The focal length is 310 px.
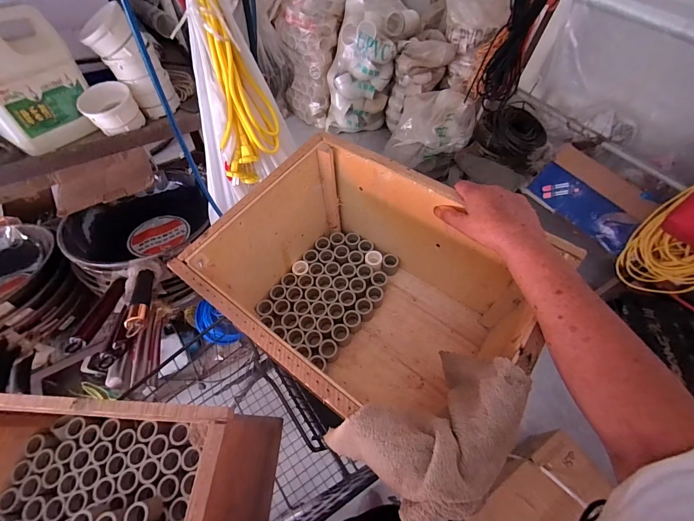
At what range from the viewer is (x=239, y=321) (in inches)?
14.00

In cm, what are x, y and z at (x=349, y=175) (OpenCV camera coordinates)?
(0.4, -14.3, 53.2)

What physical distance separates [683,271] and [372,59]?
213.4cm

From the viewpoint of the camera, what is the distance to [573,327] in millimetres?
288

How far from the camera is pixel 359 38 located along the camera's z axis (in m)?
2.090

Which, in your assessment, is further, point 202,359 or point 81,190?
point 202,359

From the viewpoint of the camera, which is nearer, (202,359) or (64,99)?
(64,99)

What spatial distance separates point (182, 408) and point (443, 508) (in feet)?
0.995

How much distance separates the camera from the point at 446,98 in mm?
2148

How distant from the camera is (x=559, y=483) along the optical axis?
1.076m

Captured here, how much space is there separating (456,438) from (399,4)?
8.477ft

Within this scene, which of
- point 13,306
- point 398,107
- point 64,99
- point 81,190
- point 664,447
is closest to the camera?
point 664,447

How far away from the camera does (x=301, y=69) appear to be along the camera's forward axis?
2.446 metres

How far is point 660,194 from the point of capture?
4.975 feet

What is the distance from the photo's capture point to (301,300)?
0.599m

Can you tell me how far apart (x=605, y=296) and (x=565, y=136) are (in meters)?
1.035

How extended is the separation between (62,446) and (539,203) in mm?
2336

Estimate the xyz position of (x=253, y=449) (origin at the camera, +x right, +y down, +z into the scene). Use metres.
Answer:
(-0.144, 0.290, 0.482)

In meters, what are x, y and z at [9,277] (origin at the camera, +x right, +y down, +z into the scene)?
(-0.911, 0.046, 0.848)

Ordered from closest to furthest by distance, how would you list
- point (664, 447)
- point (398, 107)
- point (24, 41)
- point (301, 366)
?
point (664, 447) < point (301, 366) < point (24, 41) < point (398, 107)

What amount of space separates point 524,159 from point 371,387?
6.508ft

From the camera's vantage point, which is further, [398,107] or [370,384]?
[398,107]

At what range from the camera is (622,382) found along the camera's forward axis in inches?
9.94
